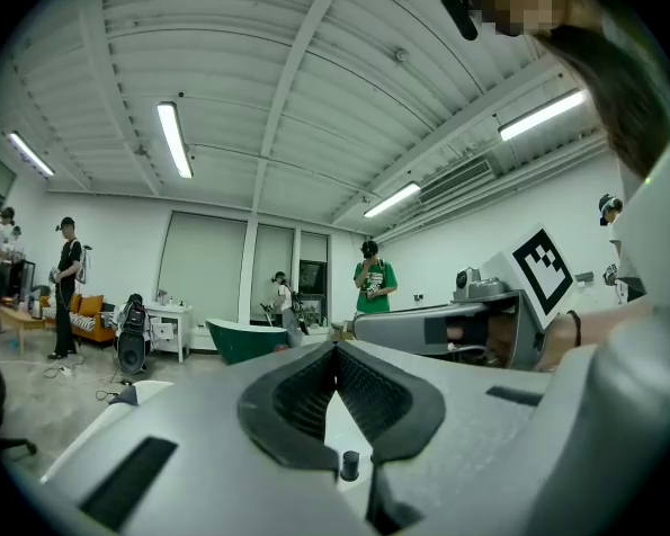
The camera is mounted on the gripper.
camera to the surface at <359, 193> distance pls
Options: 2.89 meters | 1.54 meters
2.89 meters
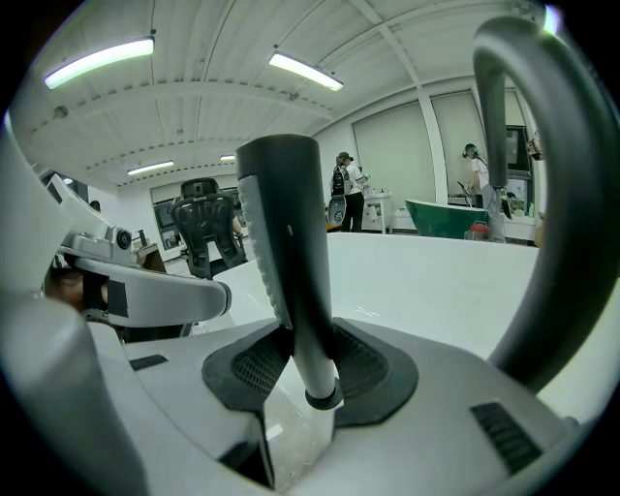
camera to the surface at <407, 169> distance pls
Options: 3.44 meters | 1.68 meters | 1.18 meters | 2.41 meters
2.41 meters
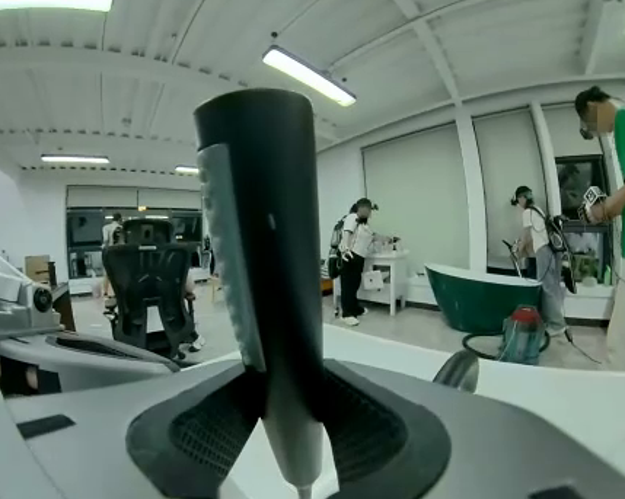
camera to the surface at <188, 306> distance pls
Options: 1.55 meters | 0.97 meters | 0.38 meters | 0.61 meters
1.55 meters
